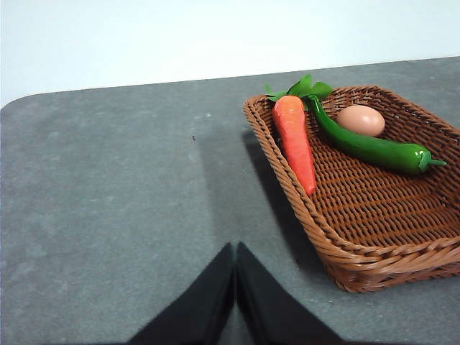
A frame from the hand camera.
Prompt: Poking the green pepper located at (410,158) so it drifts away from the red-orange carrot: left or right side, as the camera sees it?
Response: left

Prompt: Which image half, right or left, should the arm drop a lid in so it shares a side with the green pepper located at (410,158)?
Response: right

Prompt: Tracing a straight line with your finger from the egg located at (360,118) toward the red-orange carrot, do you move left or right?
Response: left

